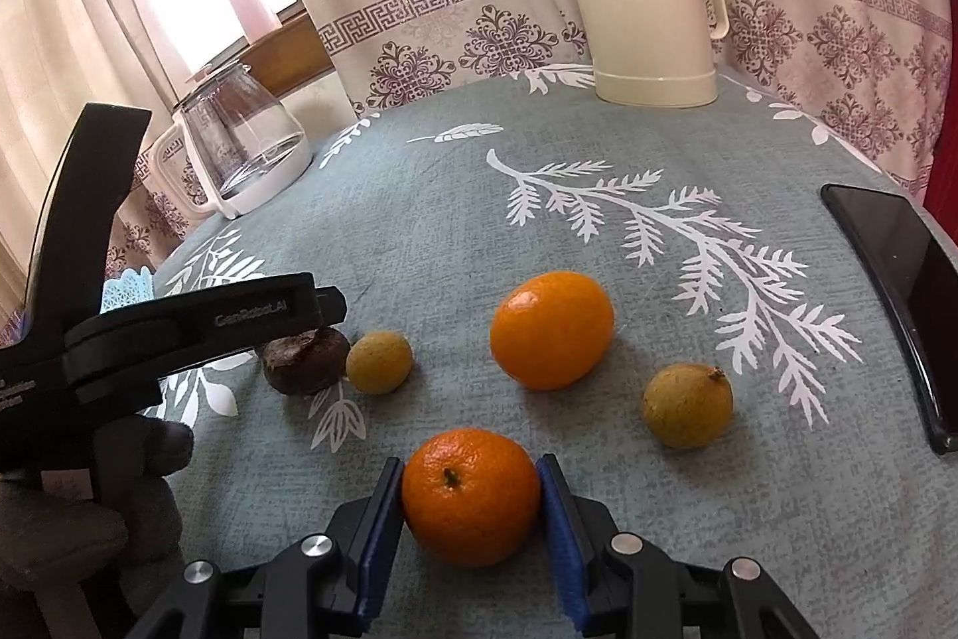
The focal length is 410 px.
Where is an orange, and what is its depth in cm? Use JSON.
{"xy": [472, 487], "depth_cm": 9.7}
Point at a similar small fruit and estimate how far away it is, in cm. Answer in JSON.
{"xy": [689, 397], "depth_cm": 10.2}
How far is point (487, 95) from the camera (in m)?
0.403
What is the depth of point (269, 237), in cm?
32.9
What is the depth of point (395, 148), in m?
0.363
